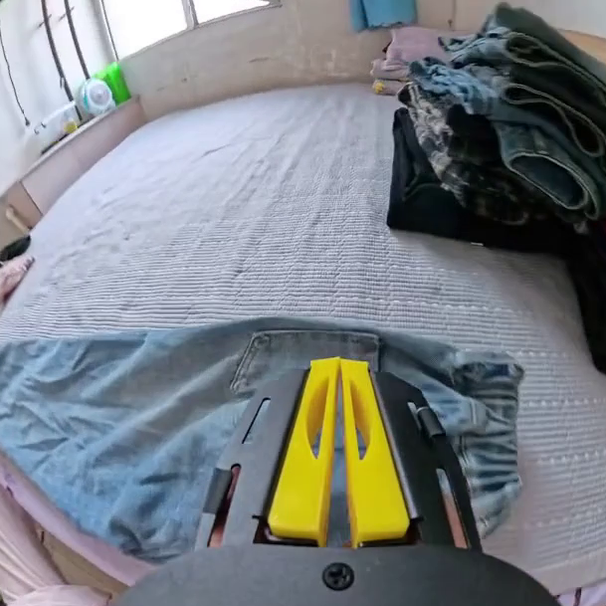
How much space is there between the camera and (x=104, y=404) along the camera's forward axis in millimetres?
272

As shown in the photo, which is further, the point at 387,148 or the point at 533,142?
the point at 387,148

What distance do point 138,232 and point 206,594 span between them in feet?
2.139

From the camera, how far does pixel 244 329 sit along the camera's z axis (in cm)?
27.3

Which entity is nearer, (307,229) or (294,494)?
(294,494)

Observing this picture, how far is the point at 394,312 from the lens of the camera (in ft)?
1.008

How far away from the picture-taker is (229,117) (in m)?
1.078

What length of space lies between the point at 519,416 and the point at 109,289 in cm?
62.1

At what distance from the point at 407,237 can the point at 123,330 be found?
43.1 centimetres

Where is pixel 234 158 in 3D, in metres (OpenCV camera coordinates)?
(-0.188, -0.386, 0.705)

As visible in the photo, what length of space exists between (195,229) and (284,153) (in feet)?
1.053

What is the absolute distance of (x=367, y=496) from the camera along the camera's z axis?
0.183 ft

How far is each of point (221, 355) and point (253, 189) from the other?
0.406m

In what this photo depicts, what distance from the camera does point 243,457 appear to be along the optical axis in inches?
2.75

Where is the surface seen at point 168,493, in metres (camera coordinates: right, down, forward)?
(-0.123, 0.154, 0.191)

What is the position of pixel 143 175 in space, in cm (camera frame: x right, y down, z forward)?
(-52.1, -42.7, 81.2)

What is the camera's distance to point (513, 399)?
166 mm

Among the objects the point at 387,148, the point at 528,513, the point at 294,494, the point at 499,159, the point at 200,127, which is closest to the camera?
the point at 294,494

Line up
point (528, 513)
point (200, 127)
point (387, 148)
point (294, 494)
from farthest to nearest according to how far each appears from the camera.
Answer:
1. point (200, 127)
2. point (387, 148)
3. point (528, 513)
4. point (294, 494)

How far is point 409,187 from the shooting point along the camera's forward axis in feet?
1.200

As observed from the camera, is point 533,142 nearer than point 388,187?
Yes

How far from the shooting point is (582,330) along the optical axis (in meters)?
0.243

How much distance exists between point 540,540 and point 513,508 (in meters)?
0.046
